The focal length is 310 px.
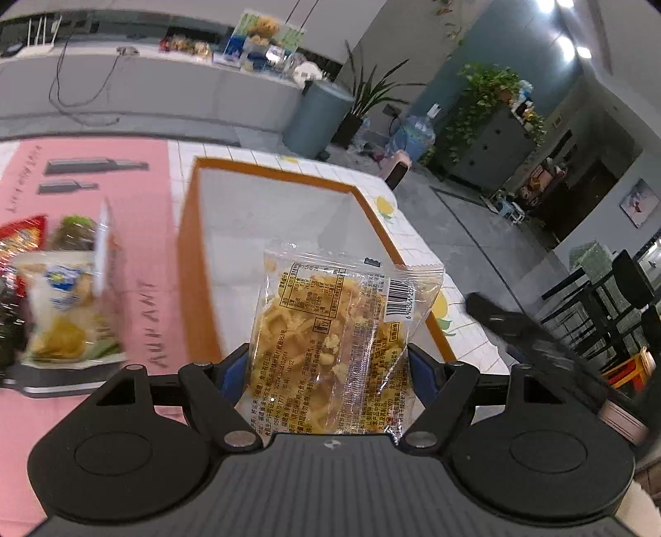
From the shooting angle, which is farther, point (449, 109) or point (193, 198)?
point (449, 109)

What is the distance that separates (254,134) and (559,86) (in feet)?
11.330

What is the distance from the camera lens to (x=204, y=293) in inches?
7.74

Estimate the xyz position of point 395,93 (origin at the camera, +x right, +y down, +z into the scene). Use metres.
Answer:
(0.444, -1.307, 1.917)

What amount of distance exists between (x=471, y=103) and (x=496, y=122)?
11.43 inches

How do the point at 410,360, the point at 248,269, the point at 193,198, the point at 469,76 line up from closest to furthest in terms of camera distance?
the point at 410,360 < the point at 193,198 < the point at 248,269 < the point at 469,76

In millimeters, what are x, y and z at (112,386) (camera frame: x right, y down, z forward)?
(-65, 33, 69)

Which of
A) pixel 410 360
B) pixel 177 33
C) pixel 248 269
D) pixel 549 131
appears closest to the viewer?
pixel 410 360

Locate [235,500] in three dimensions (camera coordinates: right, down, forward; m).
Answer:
(-0.018, 0.042, 0.044)

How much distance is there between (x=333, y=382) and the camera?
4.79 inches

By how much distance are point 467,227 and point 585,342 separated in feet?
5.064

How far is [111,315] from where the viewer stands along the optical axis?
8.18 inches

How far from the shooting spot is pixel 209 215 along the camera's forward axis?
333 mm

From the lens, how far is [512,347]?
6.12 inches

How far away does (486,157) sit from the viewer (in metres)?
2.485

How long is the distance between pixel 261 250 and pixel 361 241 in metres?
0.129

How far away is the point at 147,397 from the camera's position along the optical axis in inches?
2.62

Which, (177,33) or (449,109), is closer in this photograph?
(177,33)

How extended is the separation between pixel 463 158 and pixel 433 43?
1.059 meters

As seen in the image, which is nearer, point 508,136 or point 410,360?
point 410,360

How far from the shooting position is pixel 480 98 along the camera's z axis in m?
1.994

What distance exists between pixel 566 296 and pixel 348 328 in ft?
10.249

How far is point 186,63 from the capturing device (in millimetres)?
1009
